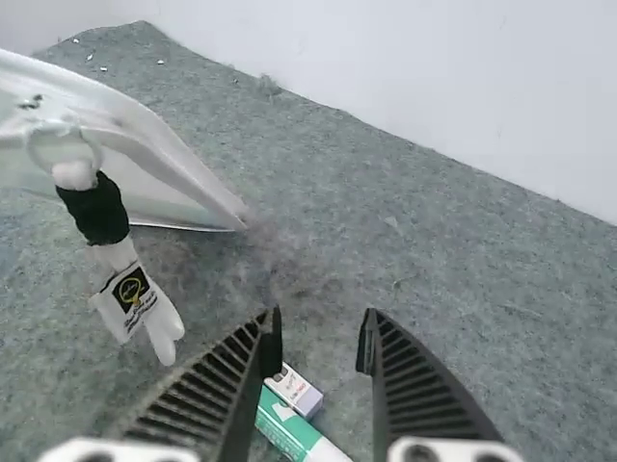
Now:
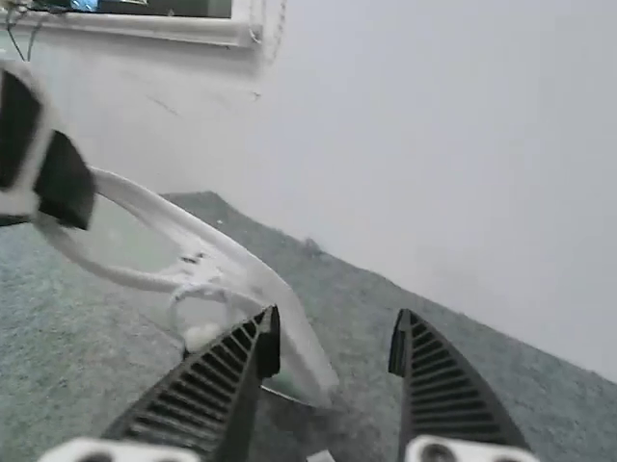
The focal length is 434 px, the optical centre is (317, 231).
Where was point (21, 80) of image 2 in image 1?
out of view
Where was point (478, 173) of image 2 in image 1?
out of view
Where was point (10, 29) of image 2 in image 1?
out of view
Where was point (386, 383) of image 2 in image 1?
[349, 234]
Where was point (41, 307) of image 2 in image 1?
out of view
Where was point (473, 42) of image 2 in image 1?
out of view
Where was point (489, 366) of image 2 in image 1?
[454, 204]
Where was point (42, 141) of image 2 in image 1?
out of view
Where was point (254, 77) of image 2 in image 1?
out of view
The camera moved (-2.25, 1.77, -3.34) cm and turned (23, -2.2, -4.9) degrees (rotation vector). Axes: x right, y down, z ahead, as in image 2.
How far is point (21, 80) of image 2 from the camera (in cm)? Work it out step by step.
Same point in image 1: out of view, so can't triangulate
Depth by eye: about 13.6 cm
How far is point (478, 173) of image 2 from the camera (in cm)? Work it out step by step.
Same point in image 1: out of view, so can't triangulate
Depth by eye: about 41.9 cm
